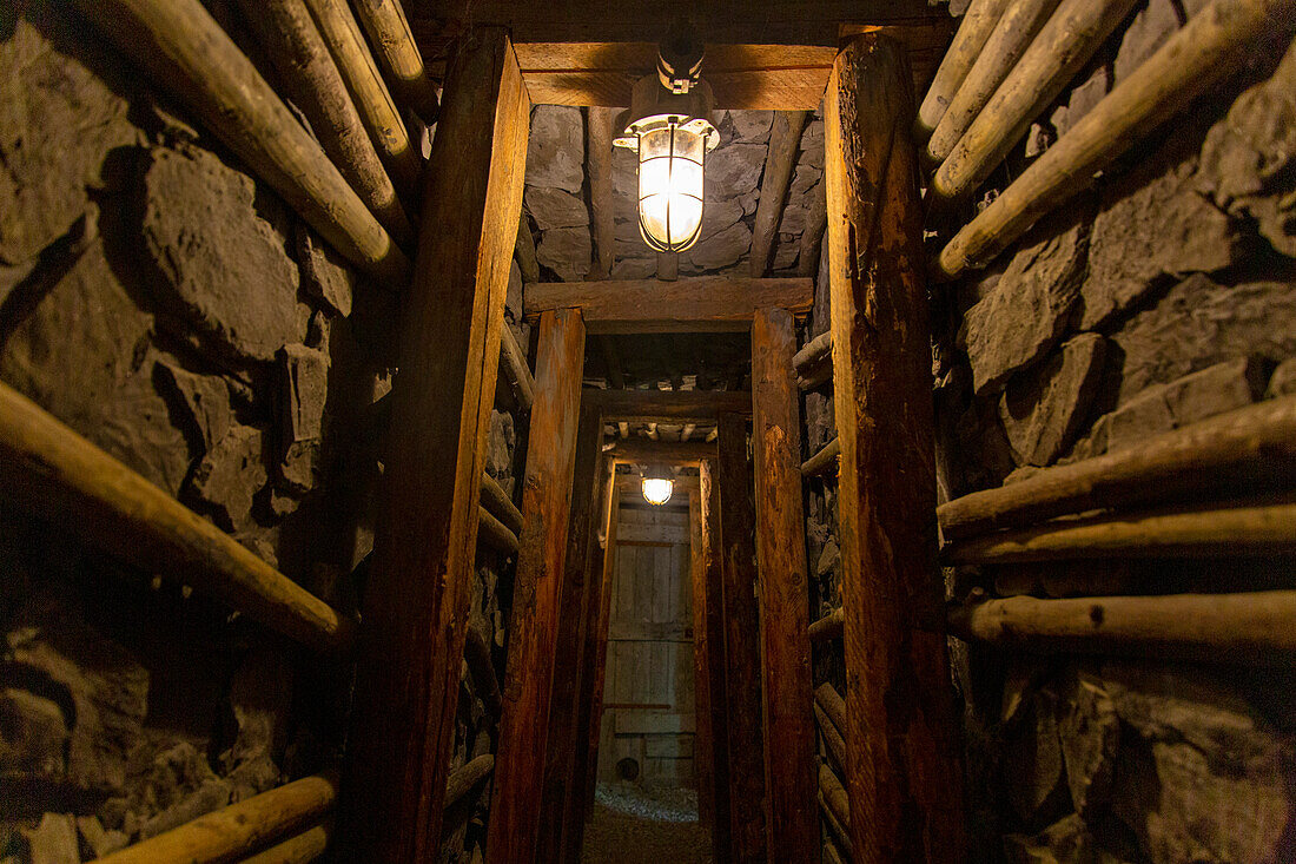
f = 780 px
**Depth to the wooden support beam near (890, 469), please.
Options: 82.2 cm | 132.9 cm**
132.9 cm

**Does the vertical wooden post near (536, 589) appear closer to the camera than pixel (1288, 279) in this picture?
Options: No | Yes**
No

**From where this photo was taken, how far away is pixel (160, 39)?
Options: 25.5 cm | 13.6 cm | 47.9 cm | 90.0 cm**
90.0 cm

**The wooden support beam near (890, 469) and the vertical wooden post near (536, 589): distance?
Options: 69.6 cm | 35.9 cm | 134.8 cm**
134.8 cm

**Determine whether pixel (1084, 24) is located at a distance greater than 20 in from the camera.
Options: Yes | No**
Yes

